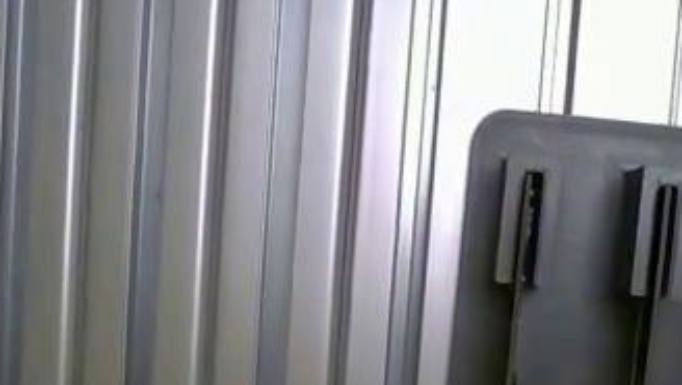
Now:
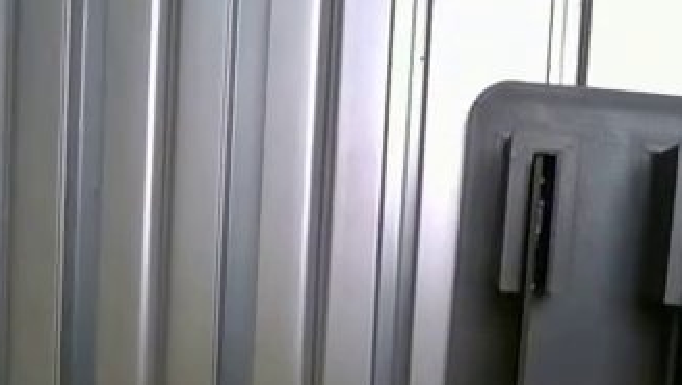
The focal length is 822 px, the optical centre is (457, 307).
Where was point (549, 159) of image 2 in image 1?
[538, 175]
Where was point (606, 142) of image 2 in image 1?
[586, 162]
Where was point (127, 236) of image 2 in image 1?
[185, 234]
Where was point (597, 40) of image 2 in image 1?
[581, 74]
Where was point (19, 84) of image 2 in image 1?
[97, 106]
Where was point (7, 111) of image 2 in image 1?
[86, 128]
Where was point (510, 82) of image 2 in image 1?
[507, 110]
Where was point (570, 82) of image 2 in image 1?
[558, 110]
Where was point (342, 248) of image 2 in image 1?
[364, 247]
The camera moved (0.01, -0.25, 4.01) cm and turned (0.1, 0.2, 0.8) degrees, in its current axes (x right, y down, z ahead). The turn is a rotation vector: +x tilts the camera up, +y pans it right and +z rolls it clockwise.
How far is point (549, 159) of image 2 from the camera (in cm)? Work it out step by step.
In image 1: (538, 175)
Lens distortion: small
Corrected for the turn = (538, 175) rotated by (-0.1, -0.2, -0.8) degrees = (533, 175)
Shift in x = 533 − 549 = -16 px
Pixels from centre = 533 − 457 = 76 px
Depth = (focal length × move right − pixels from centre × move ahead) / shift = (822 × 0.01 − 76 × 4.01) / (-16) = (8.22 − 304.76) / (-16) = -296.54 / (-16) = 18.5 cm
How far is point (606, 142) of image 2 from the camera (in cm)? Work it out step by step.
In image 1: (586, 162)
Lens distortion: small
Corrected for the turn = (586, 162) rotated by (-0.1, -0.2, -0.8) degrees = (581, 162)
Shift in x = 581 − 606 = -25 px
Pixels from centre = 581 − 457 = 124 px
Depth = (focal length × move right − pixels from centre × move ahead) / shift = (822 × 0.01 − 124 × 4.01) / (-25) = (8.22 − 497.24) / (-25) = -489.02 / (-25) = 19.6 cm
